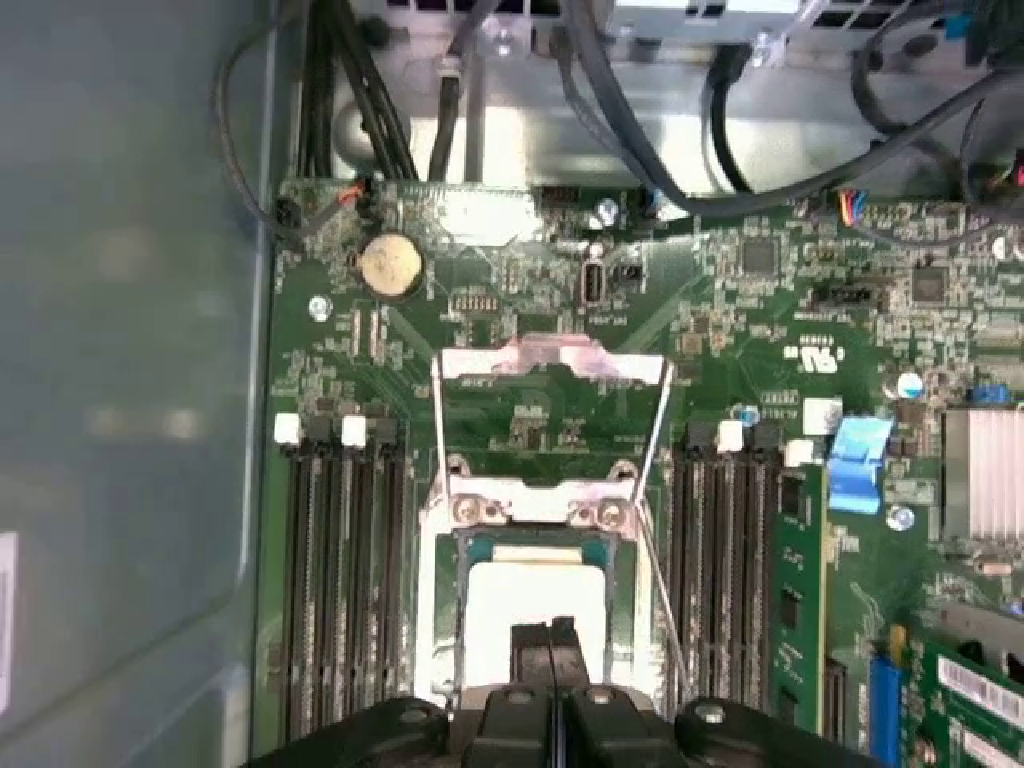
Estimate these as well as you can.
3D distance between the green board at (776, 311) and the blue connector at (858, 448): 5.2cm.
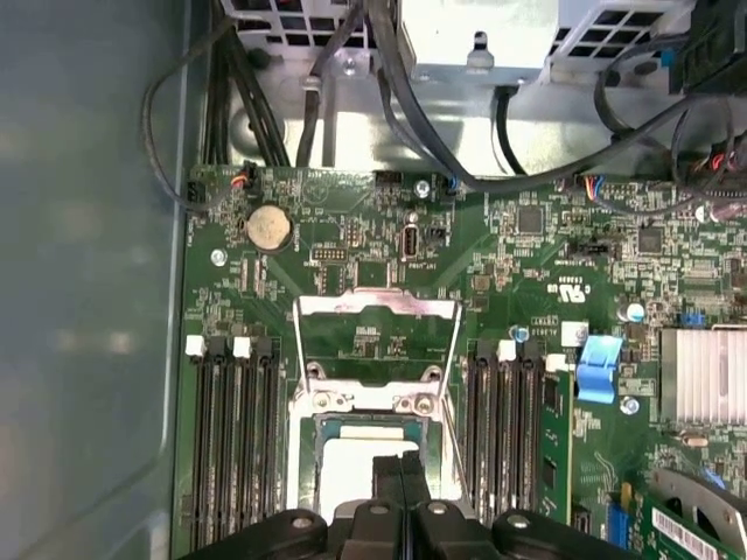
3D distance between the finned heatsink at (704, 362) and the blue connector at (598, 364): 4.5cm.
